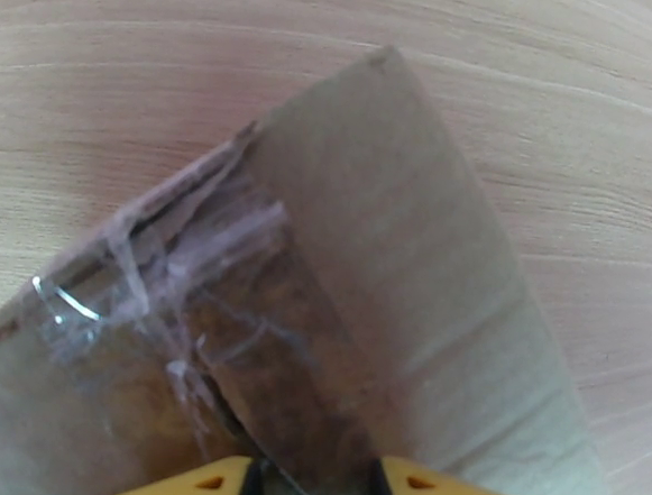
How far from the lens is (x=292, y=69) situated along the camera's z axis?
0.246m

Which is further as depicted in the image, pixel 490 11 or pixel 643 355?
pixel 643 355

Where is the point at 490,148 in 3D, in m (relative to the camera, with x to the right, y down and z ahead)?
(0.102, -0.060, 0.273)

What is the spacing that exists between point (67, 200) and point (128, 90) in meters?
0.067

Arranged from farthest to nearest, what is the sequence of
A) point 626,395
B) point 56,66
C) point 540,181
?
point 626,395
point 540,181
point 56,66

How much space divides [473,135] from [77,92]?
23.0 cm

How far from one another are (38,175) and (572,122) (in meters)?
0.341

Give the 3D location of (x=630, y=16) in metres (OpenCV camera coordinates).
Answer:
(0.276, -0.205, 0.310)

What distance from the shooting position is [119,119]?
22.6 centimetres

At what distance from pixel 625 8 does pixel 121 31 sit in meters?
0.405

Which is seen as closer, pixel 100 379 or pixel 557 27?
pixel 100 379

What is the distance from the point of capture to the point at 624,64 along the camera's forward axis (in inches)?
12.03

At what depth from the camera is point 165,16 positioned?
22.9 cm

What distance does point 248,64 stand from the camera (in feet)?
0.789

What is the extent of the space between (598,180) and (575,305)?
0.302ft

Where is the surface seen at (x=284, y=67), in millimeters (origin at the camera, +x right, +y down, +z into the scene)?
(-22, -98, 245)

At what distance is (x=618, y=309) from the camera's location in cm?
30.2

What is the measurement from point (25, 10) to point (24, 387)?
0.242 meters

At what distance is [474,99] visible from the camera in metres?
0.271

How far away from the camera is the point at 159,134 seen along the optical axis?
0.231 meters

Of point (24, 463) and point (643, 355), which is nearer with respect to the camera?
point (24, 463)

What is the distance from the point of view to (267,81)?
243 mm

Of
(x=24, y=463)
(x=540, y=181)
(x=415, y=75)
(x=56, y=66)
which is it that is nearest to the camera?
(x=24, y=463)
